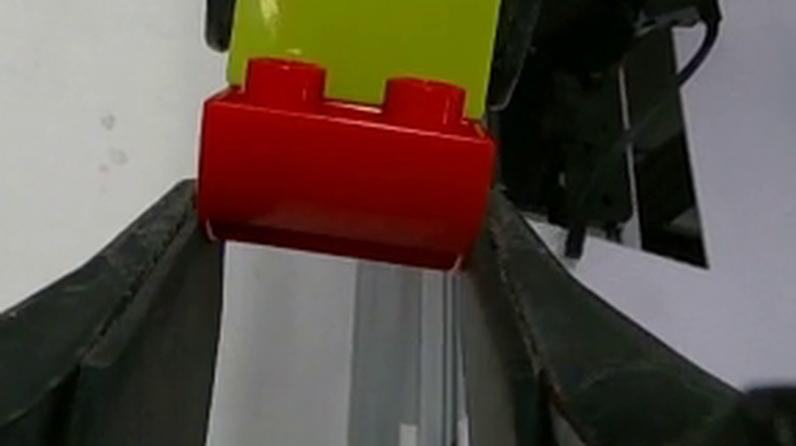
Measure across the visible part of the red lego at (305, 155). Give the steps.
Actual size ≈ 3.3 cm
Edge pixels: (202, 141), (489, 182)
Size in the image = √((489 − 202)² + (182 − 141)²) = 290 px
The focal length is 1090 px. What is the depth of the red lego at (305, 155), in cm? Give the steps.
Distance = focal length × actual size / size in the image = 1090 × 3.3 / 290 = 12.4 cm
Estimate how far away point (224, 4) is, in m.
0.144
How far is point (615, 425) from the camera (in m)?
0.068
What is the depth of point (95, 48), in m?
0.435
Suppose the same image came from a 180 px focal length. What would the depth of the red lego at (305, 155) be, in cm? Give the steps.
Distance = focal length × actual size / size in the image = 180 × 3.3 / 290 = 2.0 cm
